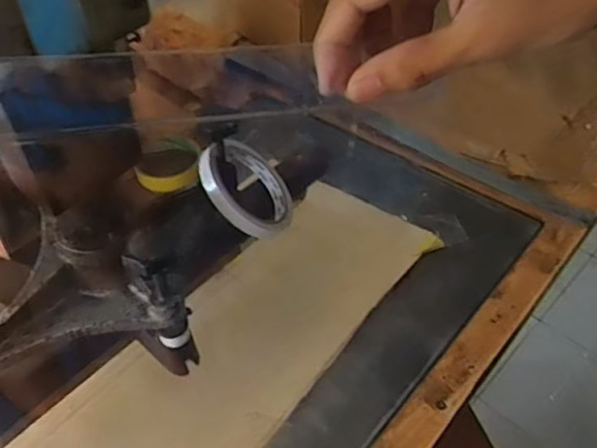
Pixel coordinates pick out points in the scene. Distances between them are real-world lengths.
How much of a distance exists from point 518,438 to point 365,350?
1.131 m

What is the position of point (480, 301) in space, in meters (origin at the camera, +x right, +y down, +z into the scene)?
(0.166, 0.071, 0.550)

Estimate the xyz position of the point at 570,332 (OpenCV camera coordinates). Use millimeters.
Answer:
(705, 281, 1586)

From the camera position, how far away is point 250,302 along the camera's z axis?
557 millimetres

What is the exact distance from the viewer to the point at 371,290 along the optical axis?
0.553 meters

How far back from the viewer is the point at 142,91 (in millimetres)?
799

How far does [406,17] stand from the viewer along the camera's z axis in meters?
0.278

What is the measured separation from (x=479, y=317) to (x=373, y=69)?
1.187 ft

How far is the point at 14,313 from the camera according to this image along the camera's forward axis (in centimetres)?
36.7

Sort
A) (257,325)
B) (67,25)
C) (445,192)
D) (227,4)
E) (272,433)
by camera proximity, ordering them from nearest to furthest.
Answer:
1. (67,25)
2. (272,433)
3. (257,325)
4. (445,192)
5. (227,4)

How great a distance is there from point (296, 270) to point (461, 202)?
200mm

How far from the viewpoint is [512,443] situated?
1450 mm

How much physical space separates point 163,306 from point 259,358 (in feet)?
0.525

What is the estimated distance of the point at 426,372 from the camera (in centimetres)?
50.6

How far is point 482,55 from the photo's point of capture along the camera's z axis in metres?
0.231

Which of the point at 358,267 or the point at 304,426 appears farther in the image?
the point at 358,267

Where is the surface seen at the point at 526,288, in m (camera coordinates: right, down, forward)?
(0.214, 0.060, 0.568)

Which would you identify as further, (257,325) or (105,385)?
(257,325)

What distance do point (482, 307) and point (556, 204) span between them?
179mm

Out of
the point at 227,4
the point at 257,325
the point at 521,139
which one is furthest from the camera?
the point at 227,4

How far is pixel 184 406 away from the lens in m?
0.484

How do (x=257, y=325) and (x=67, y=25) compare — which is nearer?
(x=67, y=25)

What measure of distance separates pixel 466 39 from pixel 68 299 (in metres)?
0.309
